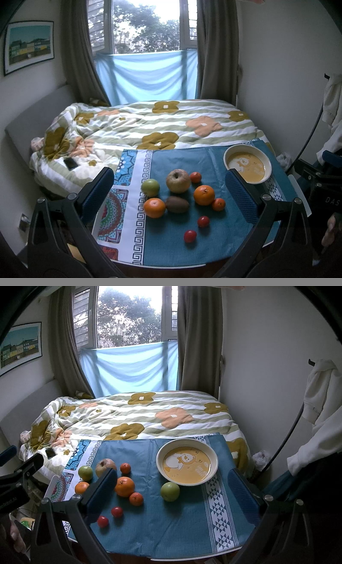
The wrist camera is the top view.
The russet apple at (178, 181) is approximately 69 mm in width.
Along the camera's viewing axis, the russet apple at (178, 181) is 342 mm out.
